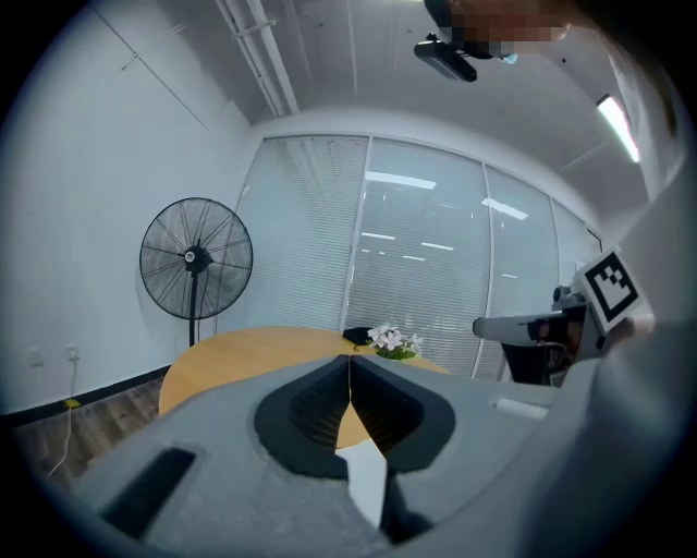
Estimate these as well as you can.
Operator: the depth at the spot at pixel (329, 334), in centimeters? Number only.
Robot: 94.7
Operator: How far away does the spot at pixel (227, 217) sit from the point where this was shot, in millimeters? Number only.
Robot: 889
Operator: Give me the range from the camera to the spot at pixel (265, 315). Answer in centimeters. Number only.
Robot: 115.9
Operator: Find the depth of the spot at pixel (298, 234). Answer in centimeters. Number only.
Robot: 119.4
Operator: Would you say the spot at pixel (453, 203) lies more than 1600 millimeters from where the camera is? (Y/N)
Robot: N
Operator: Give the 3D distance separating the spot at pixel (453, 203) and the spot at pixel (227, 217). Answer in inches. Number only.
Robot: 65.8
